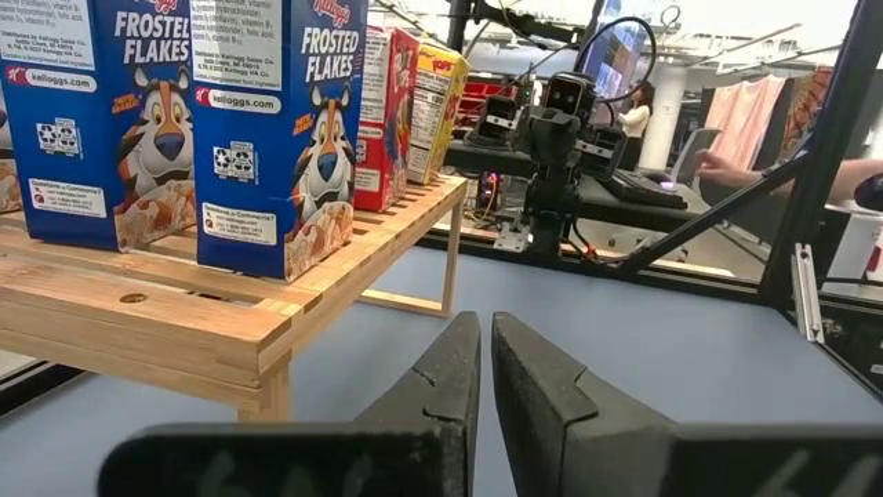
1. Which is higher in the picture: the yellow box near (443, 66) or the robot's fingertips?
The yellow box near (443, 66).
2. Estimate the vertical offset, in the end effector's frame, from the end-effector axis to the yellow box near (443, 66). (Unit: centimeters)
Up by 7.5 centimeters.
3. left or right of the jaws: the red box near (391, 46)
Left.
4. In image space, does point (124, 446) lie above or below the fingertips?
Below.
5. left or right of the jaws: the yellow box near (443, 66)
Left.
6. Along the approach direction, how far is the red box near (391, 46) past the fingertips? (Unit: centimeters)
Roughly 21.2 centimeters.
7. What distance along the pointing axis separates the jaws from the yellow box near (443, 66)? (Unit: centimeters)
Roughly 32.5 centimeters.
